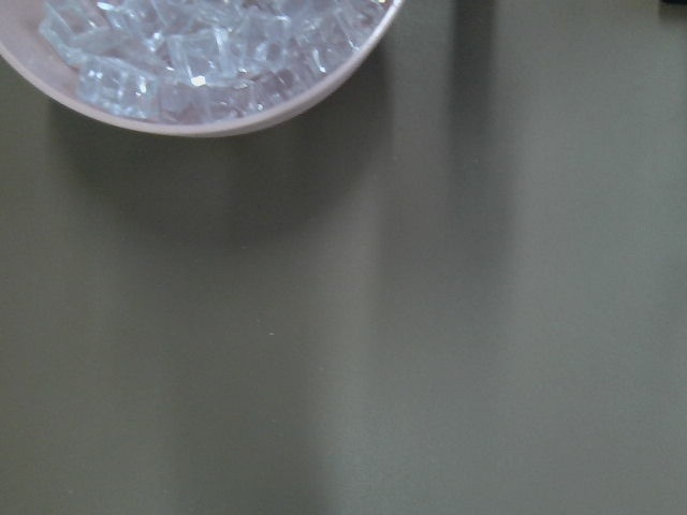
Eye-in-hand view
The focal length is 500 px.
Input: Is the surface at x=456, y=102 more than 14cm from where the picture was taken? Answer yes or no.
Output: yes
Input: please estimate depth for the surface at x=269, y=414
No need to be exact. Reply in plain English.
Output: Somewhere near 30cm.
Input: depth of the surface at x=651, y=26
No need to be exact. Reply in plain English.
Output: 29cm or so.
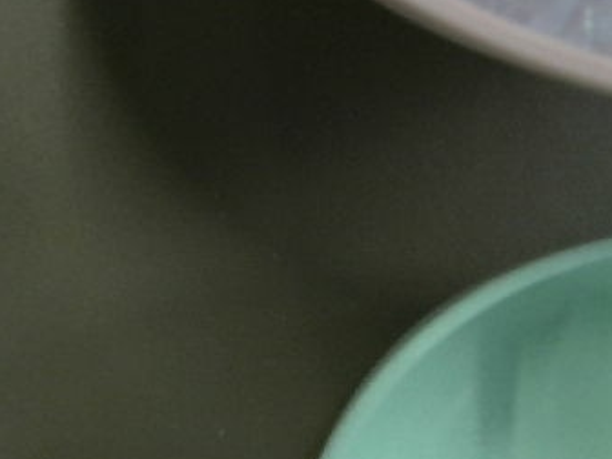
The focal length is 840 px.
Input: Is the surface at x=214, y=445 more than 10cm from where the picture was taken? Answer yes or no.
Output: yes
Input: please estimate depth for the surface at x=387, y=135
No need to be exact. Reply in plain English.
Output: Somewhere near 19cm.
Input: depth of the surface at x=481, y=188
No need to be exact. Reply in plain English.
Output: 19cm or so.
